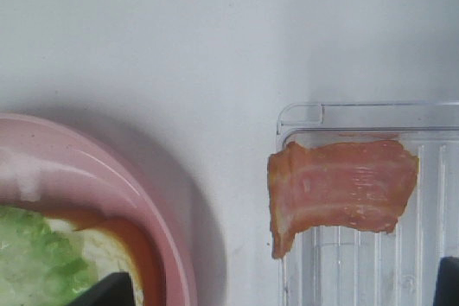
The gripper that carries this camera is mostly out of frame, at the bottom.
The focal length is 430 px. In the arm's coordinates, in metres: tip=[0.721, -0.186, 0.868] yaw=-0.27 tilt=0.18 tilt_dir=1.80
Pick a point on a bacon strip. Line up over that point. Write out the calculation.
Bacon strip: pixel (350, 184)
Spot straight below the gripper: (285, 241)
Offset right in the picture ≈ 0.032 m
Offset up in the picture ≈ 0.008 m
Picture right, in the arm's axes = (cos(yaw), sin(yaw)) = (cos(-0.27), sin(-0.27)) = (0.964, -0.267)
Picture up, in the arm's axes = (-sin(yaw), cos(yaw)) = (0.267, 0.964)
Move = offset right × picture right + offset up × picture up = 0.032 × (0.964, -0.267) + 0.008 × (0.267, 0.964) = (0.033, -0.001) m
Target = tip + move = (0.721, -0.186) + (0.033, -0.001) = (0.754, -0.187) m
Distance to move = √(0.033² + (-0.001)²) = 0.033 m
Lined up before moving (within 0.02 m)? 0.033 ≥ 0.02, so no
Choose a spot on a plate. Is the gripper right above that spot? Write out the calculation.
Plate: pixel (53, 165)
Spot straight below the gripper: (285, 241)
Offset right in the picture ≈ -0.141 m
Offset up in the picture ≈ 0.012 m
Picture right, in the arm's axes = (cos(yaw), sin(yaw)) = (cos(-0.27), sin(-0.27)) = (0.964, -0.267)
Picture up, in the arm's axes = (-sin(yaw), cos(yaw)) = (0.267, 0.964)
Move = offset right × picture right + offset up × picture up = -0.141 × (0.964, -0.267) + 0.012 × (0.267, 0.964) = (-0.133, 0.049) m
Target = tip + move = (0.721, -0.186) + (-0.133, 0.049) = (0.588, -0.137) m
Distance to move = √((-0.133)² + 0.049²) = 0.142 m
Lined up (within 0.02 m)? 0.142 ≥ 0.02, so no
